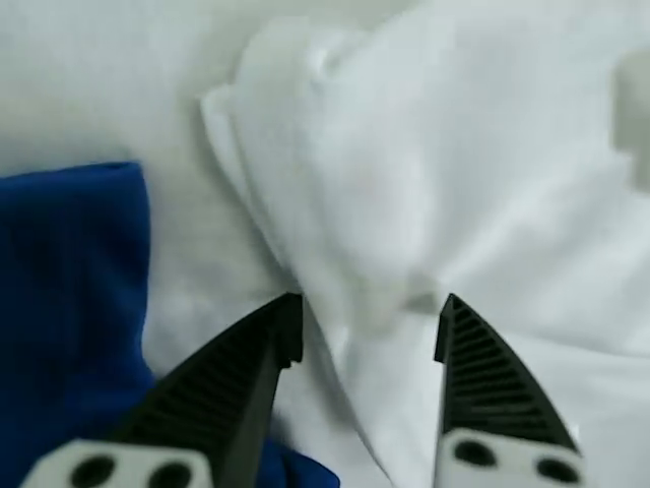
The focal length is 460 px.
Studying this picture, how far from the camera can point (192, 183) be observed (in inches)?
4.32

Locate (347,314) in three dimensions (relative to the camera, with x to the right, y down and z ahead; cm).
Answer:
(0.7, 2.0, 13.2)

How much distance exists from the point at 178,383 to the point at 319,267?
4.7 cm

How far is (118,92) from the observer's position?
99 mm

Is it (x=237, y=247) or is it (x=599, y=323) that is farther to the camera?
(x=599, y=323)

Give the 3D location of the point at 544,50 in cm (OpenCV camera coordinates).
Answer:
(4.9, -4.3, 10.2)

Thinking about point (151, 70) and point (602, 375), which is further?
point (602, 375)

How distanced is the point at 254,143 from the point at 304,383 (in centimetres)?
7.9

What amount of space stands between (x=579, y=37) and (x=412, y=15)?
38 millimetres

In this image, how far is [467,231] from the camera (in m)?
0.123

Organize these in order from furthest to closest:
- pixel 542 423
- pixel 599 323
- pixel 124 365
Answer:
pixel 599 323 > pixel 124 365 > pixel 542 423

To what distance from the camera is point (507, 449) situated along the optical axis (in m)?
0.074

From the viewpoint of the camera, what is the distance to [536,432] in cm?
7.9

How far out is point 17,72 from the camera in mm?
95

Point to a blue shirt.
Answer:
(71, 286)

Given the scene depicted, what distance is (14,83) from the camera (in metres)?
0.096

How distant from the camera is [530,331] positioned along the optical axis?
141 mm

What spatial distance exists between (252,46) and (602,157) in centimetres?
9.0
